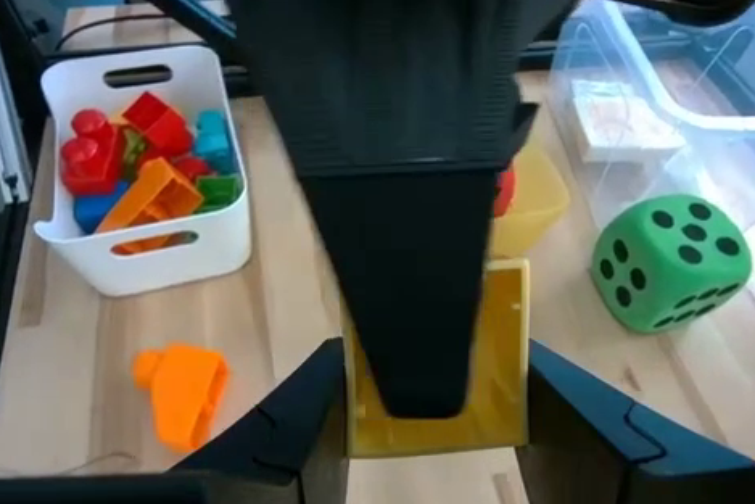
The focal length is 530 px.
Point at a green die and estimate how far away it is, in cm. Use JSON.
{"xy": [668, 266], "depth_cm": 35.4}
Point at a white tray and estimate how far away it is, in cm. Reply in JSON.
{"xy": [142, 258], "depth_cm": 36.5}
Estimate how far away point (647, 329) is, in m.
0.398
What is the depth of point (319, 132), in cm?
6.9
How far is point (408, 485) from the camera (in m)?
0.339
